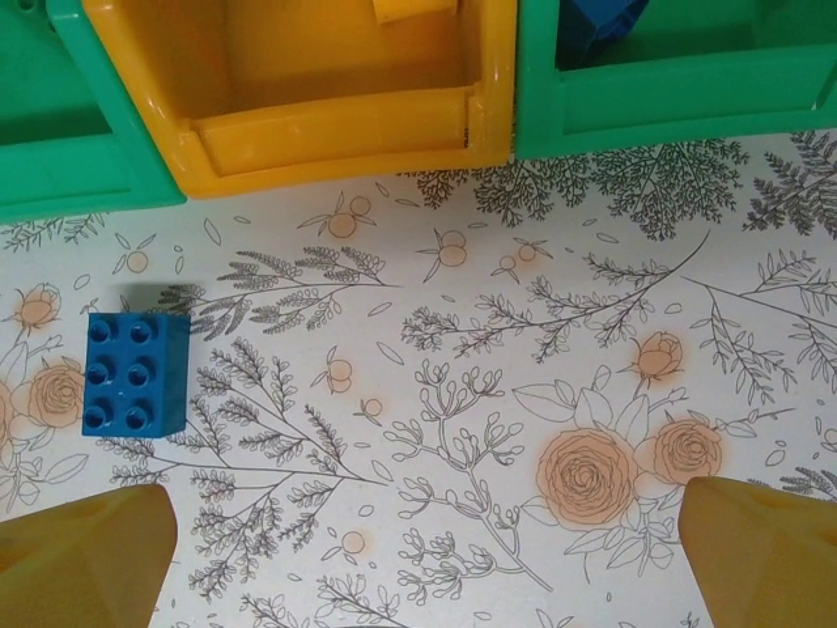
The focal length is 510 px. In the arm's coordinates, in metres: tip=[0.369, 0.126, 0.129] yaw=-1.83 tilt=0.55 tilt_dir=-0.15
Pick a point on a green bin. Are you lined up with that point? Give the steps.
Green bin: pixel (76, 147)
Going straight down, the gripper lands at: (443, 432)
Gap right in the picture ≈ -0.123 m
Gap up in the picture ≈ 0.103 m
Picture right, in the arm's axes = (cos(yaw), sin(yaw)) = (cos(-1.83), sin(-1.83)) = (-0.256, -0.967)
Picture up, in the arm's axes = (-sin(yaw), cos(yaw)) = (0.967, -0.256)
Move = gap right × picture right + gap up × picture up = -0.123 × (-0.256, -0.967) + 0.103 × (0.967, -0.256) = (0.131, 0.093) m
Target = tip + move = (0.369, 0.126) + (0.131, 0.093) = (0.500, 0.219) m
Distance to move = √(0.131² + 0.093²) = 0.161 m
Lined up (within 0.02 m)? 0.161 ≥ 0.02, so no
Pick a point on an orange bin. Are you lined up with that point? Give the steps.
Orange bin: pixel (259, 94)
Going straight down, the gripper lands at: (443, 432)
Gap right in the picture ≈ -0.075 m
Gap up in the picture ≈ 0.142 m
Picture right, in the arm's axes = (cos(yaw), sin(yaw)) = (cos(-1.83), sin(-1.83)) = (-0.256, -0.967)
Picture up, in the arm's axes = (-sin(yaw), cos(yaw)) = (0.967, -0.256)
Move = gap right × picture right + gap up × picture up = -0.075 × (-0.256, -0.967) + 0.142 × (0.967, -0.256) = (0.157, 0.036) m
Target = tip + move = (0.369, 0.126) + (0.157, 0.036) = (0.526, 0.162) m
Distance to move = √(0.157² + 0.036²) = 0.161 m
Lined up (within 0.02 m)? 0.161 ≥ 0.02, so no
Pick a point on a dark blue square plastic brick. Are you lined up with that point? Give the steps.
Dark blue square plastic brick: pixel (137, 352)
Going straight down, the gripper lands at: (443, 432)
Gap right in the picture ≈ -0.115 m
Gap up in the picture ≈ 0.034 m
Picture right, in the arm's axes = (cos(yaw), sin(yaw)) = (cos(-1.83), sin(-1.83)) = (-0.256, -0.967)
Picture up, in the arm's axes = (-sin(yaw), cos(yaw)) = (0.967, -0.256)
Move = gap right × picture right + gap up × picture up = -0.115 × (-0.256, -0.967) + 0.034 × (0.967, -0.256) = (0.062, 0.103) m
Target = tip + move = (0.369, 0.126) + (0.062, 0.103) = (0.431, 0.229) m
Distance to move = √(0.062² + 0.103²) = 0.120 m
Lined up (within 0.02 m)? 0.120 ≥ 0.02, so no
